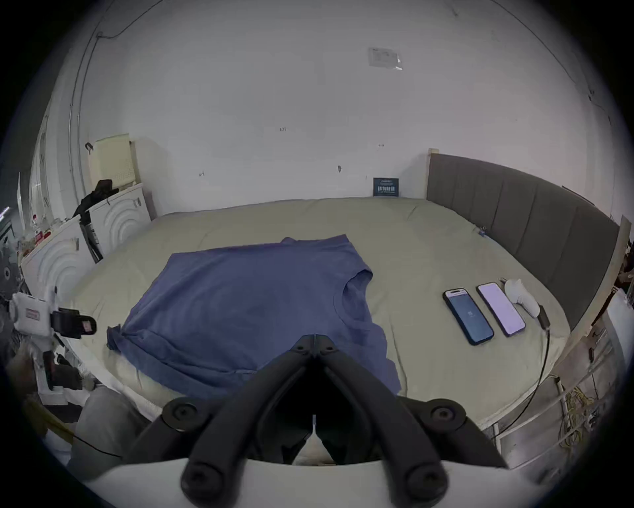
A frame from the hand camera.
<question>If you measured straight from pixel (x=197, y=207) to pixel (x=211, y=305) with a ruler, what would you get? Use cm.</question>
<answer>~120.2 cm.</answer>
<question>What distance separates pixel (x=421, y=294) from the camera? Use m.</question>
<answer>~0.377 m.</answer>
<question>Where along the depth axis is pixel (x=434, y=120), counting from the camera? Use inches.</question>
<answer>~34.6 in.</answer>
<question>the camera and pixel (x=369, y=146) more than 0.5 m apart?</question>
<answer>Yep.</answer>
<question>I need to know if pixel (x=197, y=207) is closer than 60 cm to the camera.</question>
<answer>Nope.</answer>
